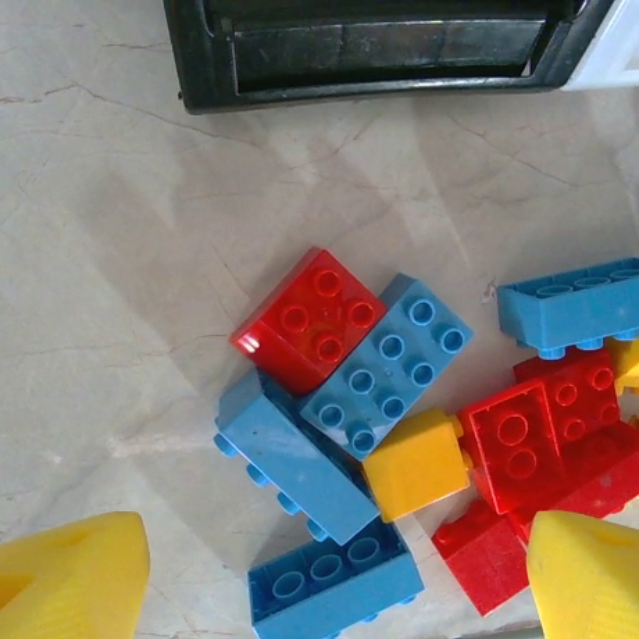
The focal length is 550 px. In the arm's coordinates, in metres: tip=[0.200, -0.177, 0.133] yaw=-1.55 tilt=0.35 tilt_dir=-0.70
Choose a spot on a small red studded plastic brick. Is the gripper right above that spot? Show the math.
Small red studded plastic brick: pixel (318, 313)
Spot straight below the gripper: (270, 389)
Gap right in the picture ≈ 0.018 m
Gap up in the picture ≈ 0.024 m
Picture right, in the arm's axes = (cos(yaw), sin(yaw)) = (cos(-1.55), sin(-1.55)) = (0.021, -1.000)
Picture up, in the arm's axes = (-sin(yaw), cos(yaw)) = (1.000, 0.021)
Move = gap right × picture right + gap up × picture up = 0.018 × (0.021, -1.000) + 0.024 × (1.000, 0.021) = (0.024, -0.017) m
New position = tip + move = (0.200, -0.177) + (0.024, -0.017) = (0.224, -0.194) m
Distance to move = √(0.024² + (-0.017)²) = 0.029 m
Lined up (within 0.02 m)? 0.029 ≥ 0.02, so no
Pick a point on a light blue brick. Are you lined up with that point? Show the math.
Light blue brick: pixel (291, 457)
Spot straight below the gripper: (270, 389)
Gap right in the picture ≈ 0.006 m
Gap up in the picture ≈ -0.022 m
Picture right, in the arm's axes = (cos(yaw), sin(yaw)) = (cos(-1.55), sin(-1.55)) = (0.021, -1.000)
Picture up, in the arm's axes = (-sin(yaw), cos(yaw)) = (1.000, 0.021)
Move = gap right × picture right + gap up × picture up = 0.006 × (0.021, -1.000) + (-0.022) × (1.000, 0.021) = (-0.022, -0.006) m
New position = tip + move = (0.200, -0.177) + (-0.022, -0.006) = (0.178, -0.183) m
Distance to move = √((-0.022)² + (-0.006)²) = 0.023 m
Lined up (within 0.02 m)? 0.023 ≥ 0.02, so no
